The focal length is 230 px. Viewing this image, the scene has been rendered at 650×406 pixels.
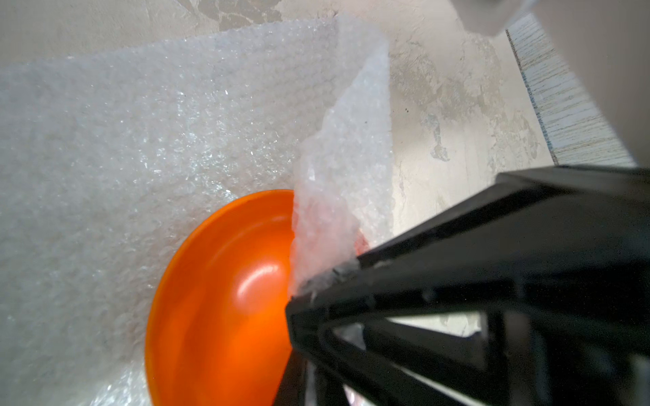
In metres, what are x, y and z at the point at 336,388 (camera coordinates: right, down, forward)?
(0.006, 0.050, 0.063)

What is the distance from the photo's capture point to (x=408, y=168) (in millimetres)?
231

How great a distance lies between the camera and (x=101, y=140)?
0.408 feet

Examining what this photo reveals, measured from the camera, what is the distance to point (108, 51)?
0.427ft

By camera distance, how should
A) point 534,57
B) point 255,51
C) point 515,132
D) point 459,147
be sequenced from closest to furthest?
point 255,51, point 459,147, point 515,132, point 534,57

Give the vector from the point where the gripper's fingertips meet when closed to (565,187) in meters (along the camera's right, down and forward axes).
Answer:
(0.061, -0.053, -0.040)

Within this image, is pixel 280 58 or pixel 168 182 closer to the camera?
pixel 168 182

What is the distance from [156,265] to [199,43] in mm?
136

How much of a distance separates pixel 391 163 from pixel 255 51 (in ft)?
0.480

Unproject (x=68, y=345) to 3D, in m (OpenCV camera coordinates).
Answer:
(-0.120, 0.068, 0.111)

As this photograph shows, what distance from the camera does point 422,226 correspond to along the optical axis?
73mm

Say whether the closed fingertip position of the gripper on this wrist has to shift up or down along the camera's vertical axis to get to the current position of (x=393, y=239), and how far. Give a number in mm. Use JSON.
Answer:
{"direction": "up", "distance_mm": 37}

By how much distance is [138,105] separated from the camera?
0.133 metres

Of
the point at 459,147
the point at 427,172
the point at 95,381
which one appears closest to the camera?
the point at 95,381

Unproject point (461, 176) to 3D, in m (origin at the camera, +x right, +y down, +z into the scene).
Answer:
(0.174, -0.023, 0.270)

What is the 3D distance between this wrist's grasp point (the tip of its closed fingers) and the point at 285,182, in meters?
0.097

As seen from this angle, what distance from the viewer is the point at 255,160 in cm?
16.0

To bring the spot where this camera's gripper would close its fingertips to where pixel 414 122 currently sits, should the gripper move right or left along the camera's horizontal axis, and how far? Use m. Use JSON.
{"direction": "right", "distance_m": 0.107}

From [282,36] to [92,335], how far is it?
21.5 centimetres

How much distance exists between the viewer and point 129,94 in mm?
132

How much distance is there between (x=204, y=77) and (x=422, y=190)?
21.4cm

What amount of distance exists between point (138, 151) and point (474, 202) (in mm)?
165

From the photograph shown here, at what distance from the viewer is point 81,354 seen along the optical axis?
0.112 m

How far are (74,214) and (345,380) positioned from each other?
0.485 feet

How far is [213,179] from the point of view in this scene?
14.7 cm

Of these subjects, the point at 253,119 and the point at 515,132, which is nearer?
the point at 253,119

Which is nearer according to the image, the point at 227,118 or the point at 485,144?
the point at 227,118
